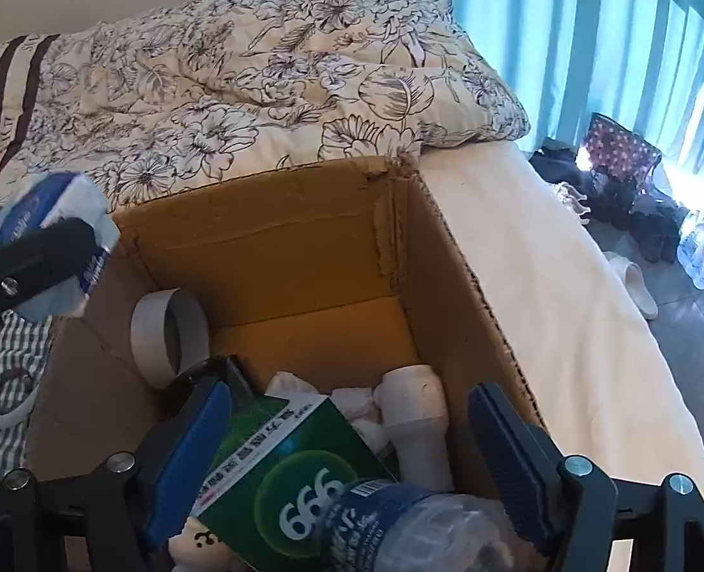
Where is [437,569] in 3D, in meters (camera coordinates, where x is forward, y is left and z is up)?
(0.112, -0.031, -0.101)

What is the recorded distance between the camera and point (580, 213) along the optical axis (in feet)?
4.00

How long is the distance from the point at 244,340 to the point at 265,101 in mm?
339

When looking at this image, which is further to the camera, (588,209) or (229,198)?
(588,209)

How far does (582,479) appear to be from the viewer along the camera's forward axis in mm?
65

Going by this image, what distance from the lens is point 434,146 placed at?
19.99 inches

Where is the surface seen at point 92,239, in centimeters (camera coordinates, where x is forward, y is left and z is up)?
(10.3, 8.1, 1.4)

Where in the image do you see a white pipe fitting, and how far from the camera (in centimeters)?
(414,425), 22.4 centimeters

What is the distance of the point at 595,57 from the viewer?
1118mm

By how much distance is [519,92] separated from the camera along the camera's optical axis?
1.23m

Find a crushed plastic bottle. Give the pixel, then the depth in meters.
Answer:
(428, 547), 0.118 meters

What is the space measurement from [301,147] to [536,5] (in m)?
1.16

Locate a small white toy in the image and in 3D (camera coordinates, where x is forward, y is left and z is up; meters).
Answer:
(200,553), at (0.182, 0.089, -0.159)

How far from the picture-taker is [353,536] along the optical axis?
13.8 centimetres

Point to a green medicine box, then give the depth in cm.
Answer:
(286, 489), 16.1 cm

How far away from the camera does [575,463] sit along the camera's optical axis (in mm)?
70

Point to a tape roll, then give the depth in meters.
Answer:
[168, 335], 0.261 meters

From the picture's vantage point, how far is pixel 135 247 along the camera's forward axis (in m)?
0.26

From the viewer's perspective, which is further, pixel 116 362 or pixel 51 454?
pixel 116 362

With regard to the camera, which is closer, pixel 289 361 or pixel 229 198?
pixel 229 198

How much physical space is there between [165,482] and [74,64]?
3.293 feet

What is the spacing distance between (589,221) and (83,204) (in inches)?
60.49

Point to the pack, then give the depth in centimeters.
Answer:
[51,215], 9.5 centimeters
